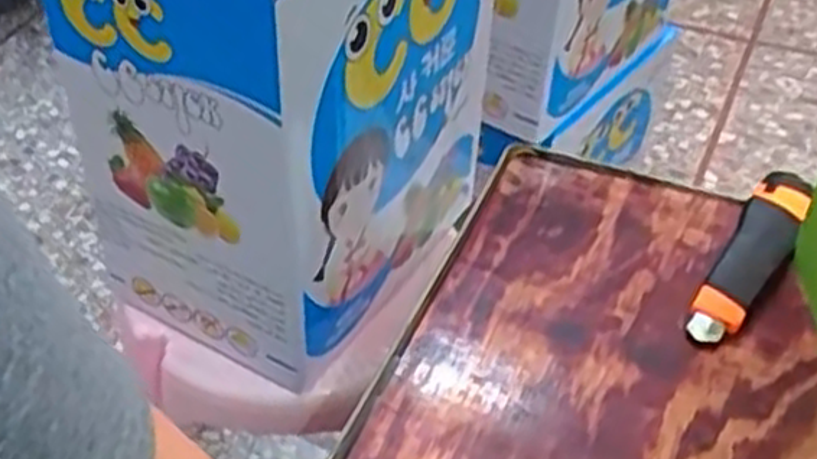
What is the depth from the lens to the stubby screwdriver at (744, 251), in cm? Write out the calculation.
Opposite edges: (796, 175), (700, 346)
Physical size parallel to the image plane: about 12.3 cm
Size in the image = sqrt((796 - 700)^2 + (346 - 175)^2) = 196 px
Focal length: about 990 px
Depth = focal length * physical size / size in the image = 990 * 12.3 / 196 = 62.1 cm
